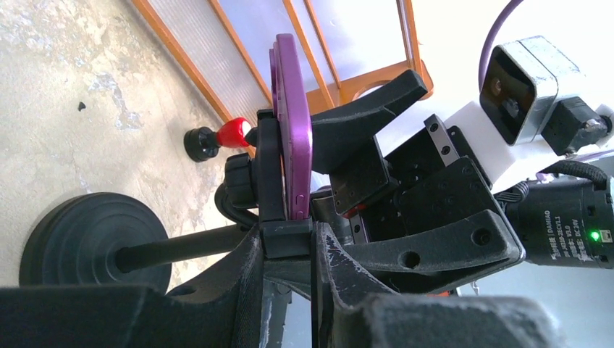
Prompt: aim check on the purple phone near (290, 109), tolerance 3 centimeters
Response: No.

